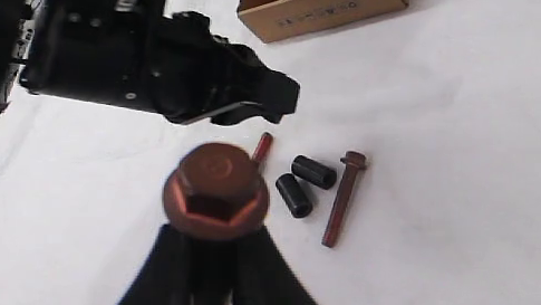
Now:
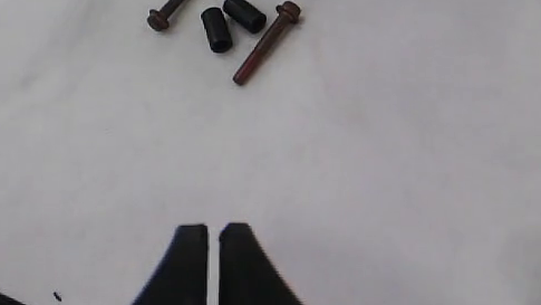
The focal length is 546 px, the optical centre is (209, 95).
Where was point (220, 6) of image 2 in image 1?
[289, 171]
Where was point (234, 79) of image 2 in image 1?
[324, 243]
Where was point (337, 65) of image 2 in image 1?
[418, 201]
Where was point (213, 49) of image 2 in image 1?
[295, 216]
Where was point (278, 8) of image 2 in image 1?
[342, 160]
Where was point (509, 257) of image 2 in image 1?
out of view
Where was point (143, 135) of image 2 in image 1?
out of view
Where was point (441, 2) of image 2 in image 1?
[499, 108]
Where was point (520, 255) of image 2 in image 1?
out of view
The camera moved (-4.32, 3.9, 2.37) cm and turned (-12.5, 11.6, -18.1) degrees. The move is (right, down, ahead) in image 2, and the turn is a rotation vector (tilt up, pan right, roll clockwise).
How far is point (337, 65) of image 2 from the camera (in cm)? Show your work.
Match in image 1: (418, 201)
Lens distortion: small
With the camera's turn undone = (418, 201) rotated by (12.5, -11.6, 18.1) degrees = (275, 118)
Disparity in x = 275 - 337 = -62 px
Pixels from centre = 275 - 209 = 66 px
Depth = (focal length * move right - pixels from centre * move ahead) / disparity = (546 * (-4.32) - 66 * 2.37) / (-62) = (-2358.72 - 156.42) / (-62) = -2515.14 / (-62) = 40.6 cm
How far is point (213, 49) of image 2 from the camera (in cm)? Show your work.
Match in image 1: (295, 216)
Lens distortion: small
With the camera's turn undone = (295, 216) rotated by (12.5, -11.6, 18.1) degrees = (162, 99)
Disparity in x = 162 - 213 = -51 px
Pixels from centre = 162 - 209 = -47 px
Depth = (focal length * move right - pixels from centre * move ahead) / disparity = (546 * (-4.32) - (-47) * 2.37) / (-51) = (-2358.72 - (-111.39)) / (-51) = -2247.33 / (-51) = 44.1 cm
